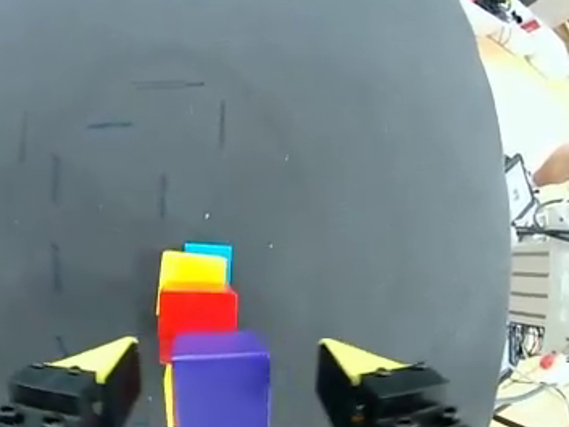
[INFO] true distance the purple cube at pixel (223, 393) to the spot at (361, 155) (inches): 9.4
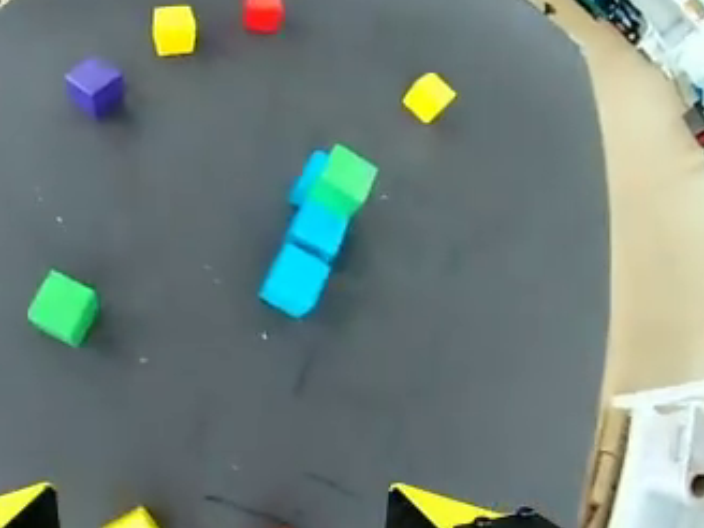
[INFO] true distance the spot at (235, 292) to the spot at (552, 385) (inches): 11.1
